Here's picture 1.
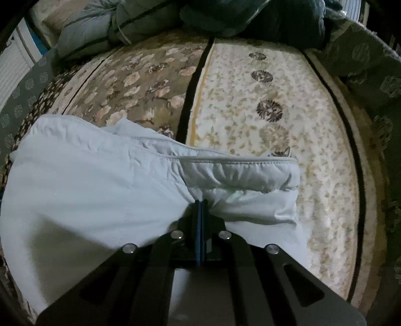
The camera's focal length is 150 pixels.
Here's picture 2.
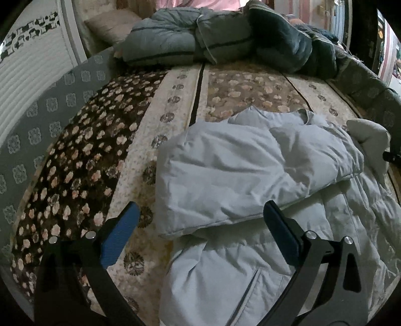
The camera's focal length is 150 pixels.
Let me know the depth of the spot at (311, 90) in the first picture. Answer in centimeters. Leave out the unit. 23.6
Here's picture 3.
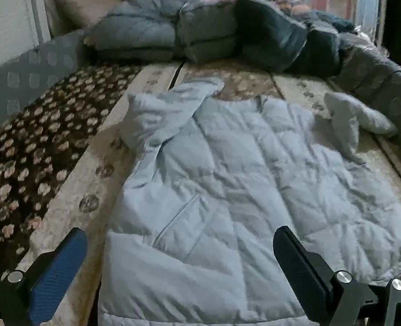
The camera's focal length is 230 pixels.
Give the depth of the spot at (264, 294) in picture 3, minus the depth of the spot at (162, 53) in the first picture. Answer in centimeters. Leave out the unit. -10.2
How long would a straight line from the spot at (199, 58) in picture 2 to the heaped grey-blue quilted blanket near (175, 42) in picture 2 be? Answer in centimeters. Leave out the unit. 16.5
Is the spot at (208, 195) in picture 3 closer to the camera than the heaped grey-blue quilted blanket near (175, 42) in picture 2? Yes
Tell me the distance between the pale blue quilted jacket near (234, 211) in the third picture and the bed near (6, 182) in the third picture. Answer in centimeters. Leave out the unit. 58.7
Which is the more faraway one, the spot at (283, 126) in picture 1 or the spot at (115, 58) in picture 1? spot at (115, 58) in picture 1
